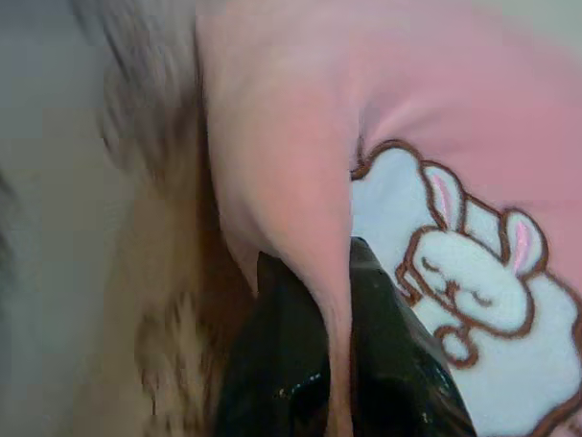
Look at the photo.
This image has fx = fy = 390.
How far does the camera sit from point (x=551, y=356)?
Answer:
0.100 m
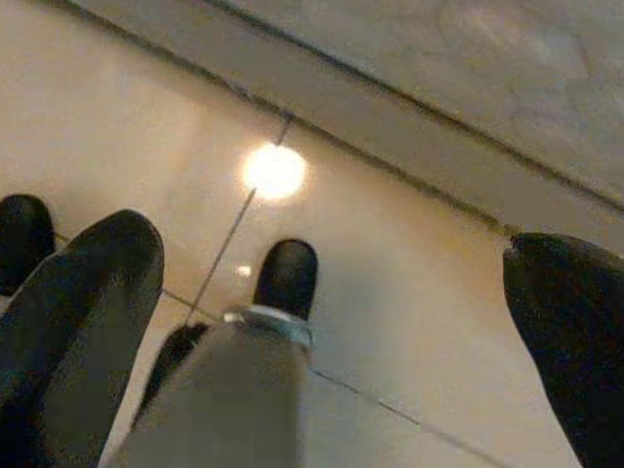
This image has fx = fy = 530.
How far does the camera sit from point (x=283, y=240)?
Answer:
0.628 m
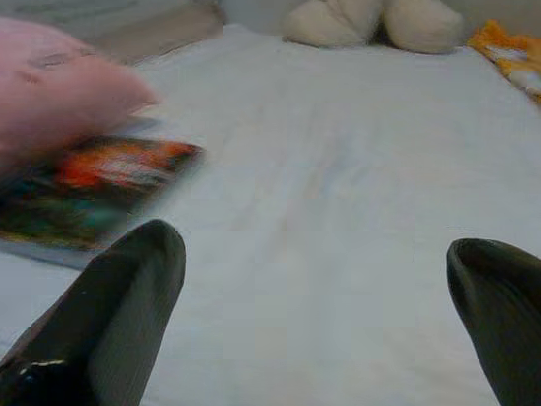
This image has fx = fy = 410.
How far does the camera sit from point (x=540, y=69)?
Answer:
0.924 m
